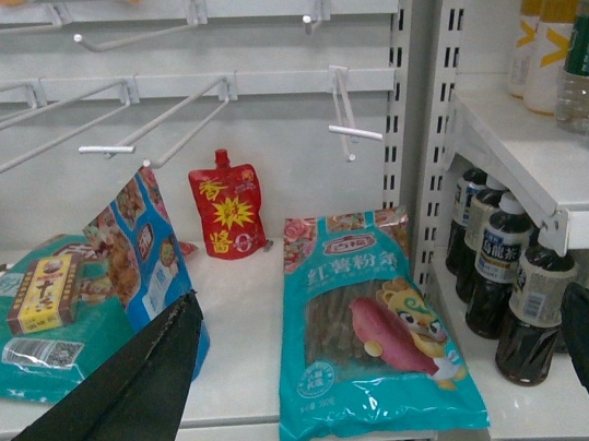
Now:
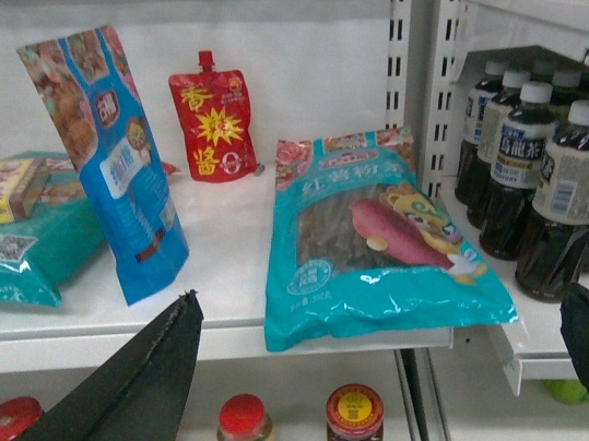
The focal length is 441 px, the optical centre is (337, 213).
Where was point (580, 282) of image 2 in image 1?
[552, 367]
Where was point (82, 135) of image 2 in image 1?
[129, 280]
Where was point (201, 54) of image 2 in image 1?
[217, 153]
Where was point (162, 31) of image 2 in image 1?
[182, 129]
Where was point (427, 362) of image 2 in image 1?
hidden
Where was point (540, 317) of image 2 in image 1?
[516, 400]
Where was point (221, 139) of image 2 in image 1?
[234, 223]
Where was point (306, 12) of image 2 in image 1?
[311, 112]
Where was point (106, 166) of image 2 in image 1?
[147, 298]
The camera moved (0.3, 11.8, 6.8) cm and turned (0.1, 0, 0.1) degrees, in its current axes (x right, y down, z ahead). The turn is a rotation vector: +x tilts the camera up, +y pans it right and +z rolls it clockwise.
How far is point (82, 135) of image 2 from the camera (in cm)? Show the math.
In image 1: (129, 280)
Lens distortion: small
With the camera's turn undone = (129, 280) rotated by (-0.1, 0, -0.1) degrees = (129, 281)
Shift in y = 281 − 135 = 146 px
Pixels from centre = 281 − 213 = 68 px
Depth = (focal length × move down − pixels from centre × move ahead) ÷ shift = (441 × 11.8 − 68 × 6.8) ÷ 146 = (5203.8 − 462.4) ÷ 146 = 4741.4 ÷ 146 = 32.5 cm
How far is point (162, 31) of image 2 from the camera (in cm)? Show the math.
In image 1: (182, 129)
Lens distortion: small
With the camera's turn undone = (182, 129) rotated by (-0.1, 0, -0.1) degrees = (182, 130)
Shift in y = 130 − 31 = 99 px
Pixels from centre = 130 − 213 = -83 px
Depth = (focal length × move down − pixels from centre × move ahead) ÷ shift = (441 × 11.8 − (-83) × 6.8) ÷ 99 = (5203.8 − (-564.4)) ÷ 99 = 5768.2 ÷ 99 = 58.3 cm
